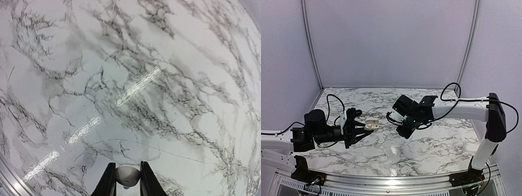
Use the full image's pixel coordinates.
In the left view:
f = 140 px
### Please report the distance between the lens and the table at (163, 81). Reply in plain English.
Seen from the camera, the table at (163, 81) lies at a depth of 0.216 m.

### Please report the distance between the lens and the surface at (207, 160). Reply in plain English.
Seen from the camera, the surface at (207, 160) lies at a depth of 0.222 m.

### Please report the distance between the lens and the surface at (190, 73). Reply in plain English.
Seen from the camera, the surface at (190, 73) lies at a depth of 0.223 m.

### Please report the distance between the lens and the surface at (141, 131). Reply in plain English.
Seen from the camera, the surface at (141, 131) lies at a depth of 0.209 m.

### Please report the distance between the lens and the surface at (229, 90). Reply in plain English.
Seen from the camera, the surface at (229, 90) lies at a depth of 0.234 m.

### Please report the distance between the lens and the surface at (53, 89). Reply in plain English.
Seen from the camera, the surface at (53, 89) lies at a depth of 0.196 m.

